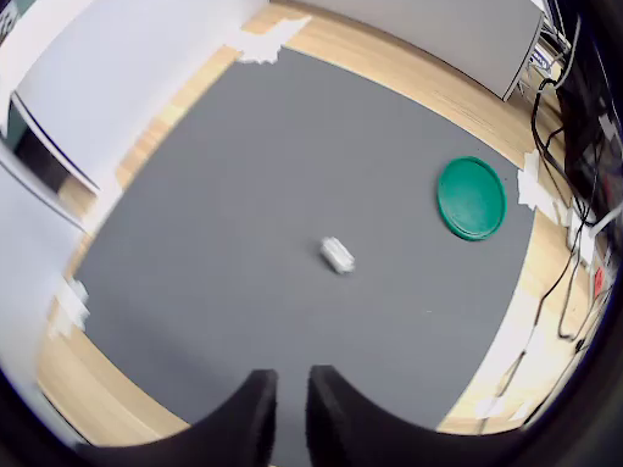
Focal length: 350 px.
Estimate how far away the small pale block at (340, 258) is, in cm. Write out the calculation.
Actual size ≈ 3.3 cm
Edge pixels: (322, 239), (351, 271)
Apparent size = √((351 - 322)² + (271 - 239)²) = 43 px
Distance = focal length × actual size / apparent size = 350 × 3.3 / 43 = 26.9 cm
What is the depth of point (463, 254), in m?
0.267
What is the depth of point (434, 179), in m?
0.298
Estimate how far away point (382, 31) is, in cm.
39.0
